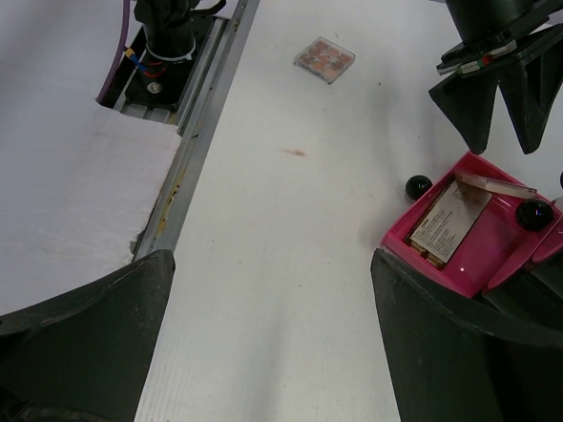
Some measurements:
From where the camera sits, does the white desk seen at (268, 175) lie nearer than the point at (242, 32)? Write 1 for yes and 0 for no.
1

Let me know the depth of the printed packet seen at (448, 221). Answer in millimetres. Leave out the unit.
411

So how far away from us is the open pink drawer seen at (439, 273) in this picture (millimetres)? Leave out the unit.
362

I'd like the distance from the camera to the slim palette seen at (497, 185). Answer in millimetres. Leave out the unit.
397

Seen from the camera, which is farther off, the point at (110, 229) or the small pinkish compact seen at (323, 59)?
small pinkish compact seen at (323, 59)

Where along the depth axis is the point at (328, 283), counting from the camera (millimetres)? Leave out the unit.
385

